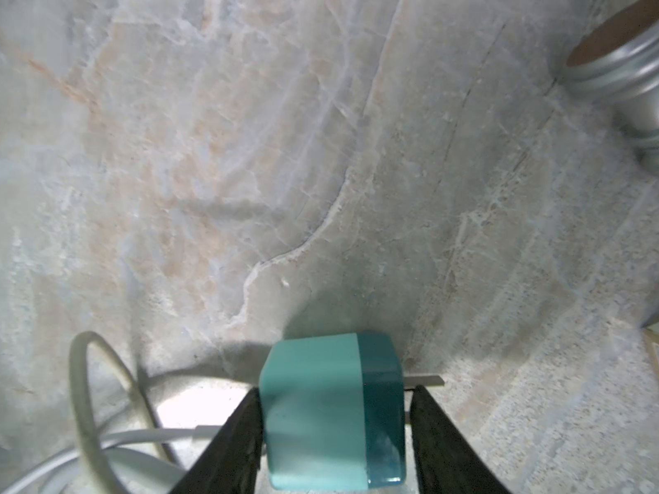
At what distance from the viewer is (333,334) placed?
110 mm

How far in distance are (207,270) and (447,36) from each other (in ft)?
0.381

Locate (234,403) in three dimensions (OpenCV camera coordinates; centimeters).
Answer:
(-3.9, 6.0, 11.6)

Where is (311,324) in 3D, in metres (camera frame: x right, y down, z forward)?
(-0.007, 0.028, 0.109)

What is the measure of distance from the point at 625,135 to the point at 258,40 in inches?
5.10

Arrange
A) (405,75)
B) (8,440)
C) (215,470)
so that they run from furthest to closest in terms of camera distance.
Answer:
(8,440) → (405,75) → (215,470)

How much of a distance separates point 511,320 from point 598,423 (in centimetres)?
5.5

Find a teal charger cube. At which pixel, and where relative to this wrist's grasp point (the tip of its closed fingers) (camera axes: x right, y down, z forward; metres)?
(314, 406), offset (-0.006, -0.005, -0.011)

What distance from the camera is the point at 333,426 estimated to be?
84 mm

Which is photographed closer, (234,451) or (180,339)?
(234,451)

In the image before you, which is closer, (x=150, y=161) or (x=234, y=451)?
(x=234, y=451)

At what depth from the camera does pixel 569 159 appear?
0.317ft

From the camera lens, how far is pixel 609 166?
0.096 metres

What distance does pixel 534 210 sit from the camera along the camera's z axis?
0.326 feet

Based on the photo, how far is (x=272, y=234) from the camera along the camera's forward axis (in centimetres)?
10.5

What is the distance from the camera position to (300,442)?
0.084m

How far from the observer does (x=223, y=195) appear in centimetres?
10.4
